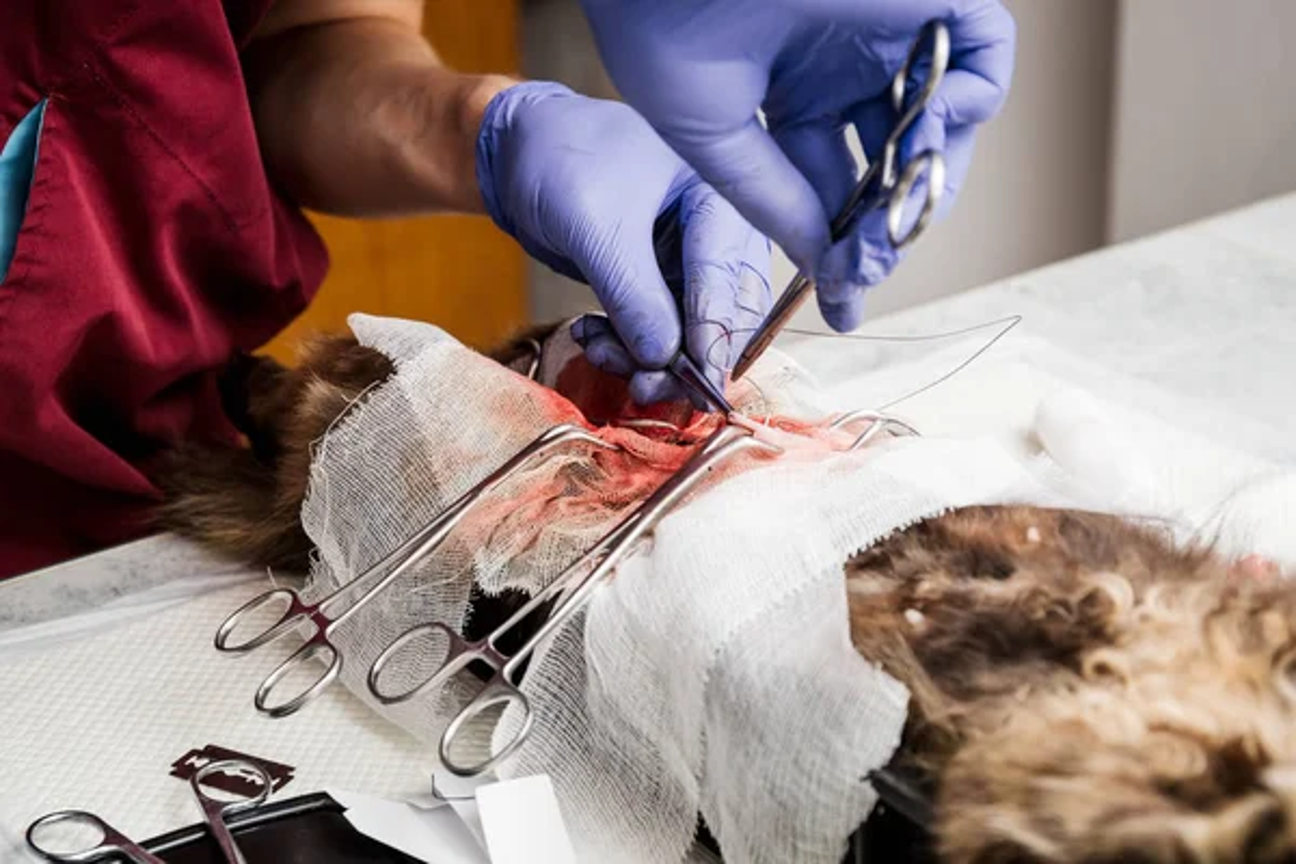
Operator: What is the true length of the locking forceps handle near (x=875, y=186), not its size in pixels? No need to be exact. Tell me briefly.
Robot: Around 15 centimetres, longest side.
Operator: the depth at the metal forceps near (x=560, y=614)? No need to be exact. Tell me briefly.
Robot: Approximately 83 centimetres.
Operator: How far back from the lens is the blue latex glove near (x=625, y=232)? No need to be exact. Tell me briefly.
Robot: Depth: 100 centimetres.
